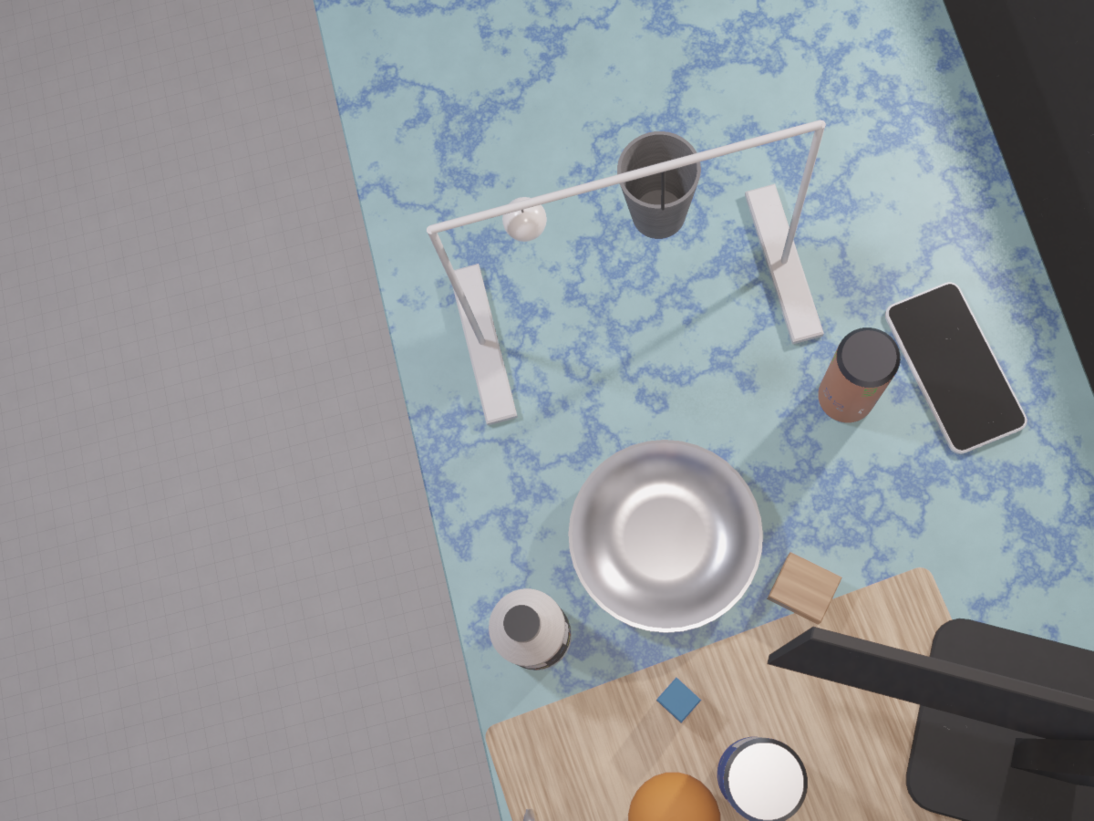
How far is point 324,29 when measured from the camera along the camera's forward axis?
4.345 ft

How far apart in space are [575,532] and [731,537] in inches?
5.63

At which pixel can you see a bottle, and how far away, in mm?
(530, 629), 1021 mm

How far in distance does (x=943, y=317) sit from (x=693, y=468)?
278 millimetres

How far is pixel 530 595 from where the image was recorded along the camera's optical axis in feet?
3.477

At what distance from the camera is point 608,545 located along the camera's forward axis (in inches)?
45.63

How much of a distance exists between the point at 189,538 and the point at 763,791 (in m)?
1.297

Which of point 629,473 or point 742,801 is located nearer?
point 742,801

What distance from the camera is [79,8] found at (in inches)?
90.56

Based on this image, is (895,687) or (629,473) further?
(629,473)

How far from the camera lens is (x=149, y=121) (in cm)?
223.0

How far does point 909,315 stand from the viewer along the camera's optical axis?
3.889 feet

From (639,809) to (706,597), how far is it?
0.197 metres

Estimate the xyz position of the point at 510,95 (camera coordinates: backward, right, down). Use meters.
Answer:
(-1.287, -0.038, -0.324)

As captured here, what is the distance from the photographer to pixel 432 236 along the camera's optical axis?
94.3 cm

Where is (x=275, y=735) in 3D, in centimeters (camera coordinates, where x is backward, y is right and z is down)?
(-194.7, -42.2, 50.6)

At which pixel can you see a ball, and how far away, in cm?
(525,223), 94.9 cm

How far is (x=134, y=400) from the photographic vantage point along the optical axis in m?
2.103

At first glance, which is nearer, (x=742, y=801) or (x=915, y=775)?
(x=742, y=801)
